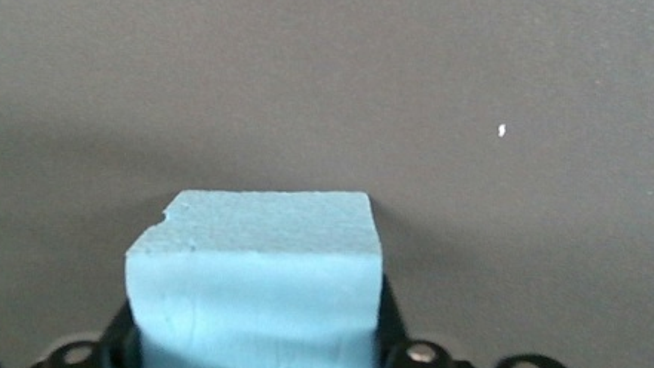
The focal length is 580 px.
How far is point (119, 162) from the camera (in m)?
0.183
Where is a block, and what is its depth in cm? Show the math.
Pixel: (254, 287)
Endpoints: (138, 326), (375, 326)
Size in pixels = 375 - 138 = 237 px
Actual size ≈ 5.3 cm
Distance from the camera = focal length × actual size / size in pixels = 580 × 5.3 / 237 = 13.0 cm
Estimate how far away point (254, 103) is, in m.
0.179
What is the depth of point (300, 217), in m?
0.155
